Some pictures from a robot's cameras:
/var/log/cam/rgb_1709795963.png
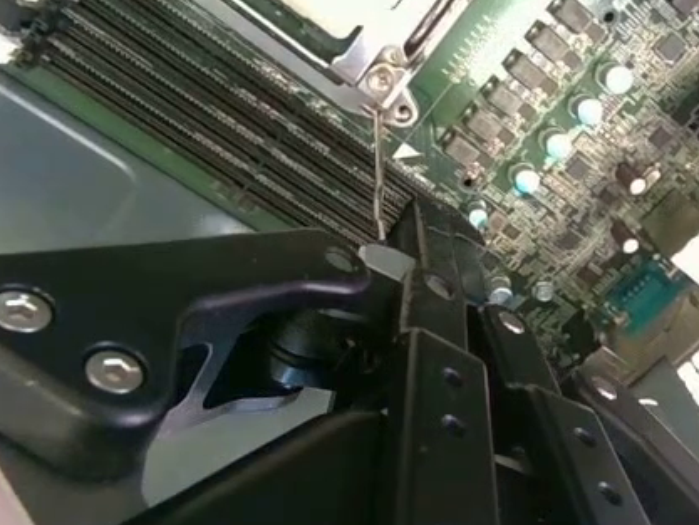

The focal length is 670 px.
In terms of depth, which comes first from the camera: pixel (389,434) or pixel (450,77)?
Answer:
Comparing how far pixel (389,434) and pixel (450,77) are from the camera, the nearer is pixel (389,434).
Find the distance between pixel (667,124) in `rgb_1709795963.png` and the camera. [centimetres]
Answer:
The range from the camera to pixel (667,124) in `rgb_1709795963.png` is 21.1 centimetres.
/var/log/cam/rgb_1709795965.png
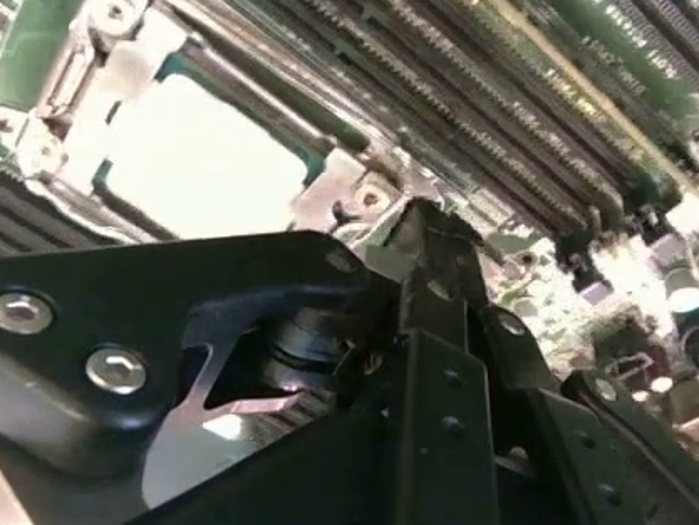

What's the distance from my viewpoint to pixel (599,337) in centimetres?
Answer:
In camera coordinates, pixel (599,337) has a depth of 18.9 centimetres.
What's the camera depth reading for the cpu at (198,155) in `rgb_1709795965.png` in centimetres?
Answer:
The z-distance from the camera to the cpu at (198,155) in `rgb_1709795965.png` is 16.1 centimetres.
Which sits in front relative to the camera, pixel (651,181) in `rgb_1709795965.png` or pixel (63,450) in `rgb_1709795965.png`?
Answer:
Comparing pixel (651,181) in `rgb_1709795965.png` with pixel (63,450) in `rgb_1709795965.png`, the nearer to the camera is pixel (63,450) in `rgb_1709795965.png`.
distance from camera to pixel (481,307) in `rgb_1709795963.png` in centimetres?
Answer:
Pixel (481,307) in `rgb_1709795963.png` has a depth from the camera of 12.7 centimetres.
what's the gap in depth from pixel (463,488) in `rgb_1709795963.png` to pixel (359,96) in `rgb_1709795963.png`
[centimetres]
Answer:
Relative to pixel (463,488) in `rgb_1709795963.png`, pixel (359,96) in `rgb_1709795963.png` is further back by 13.7 centimetres.
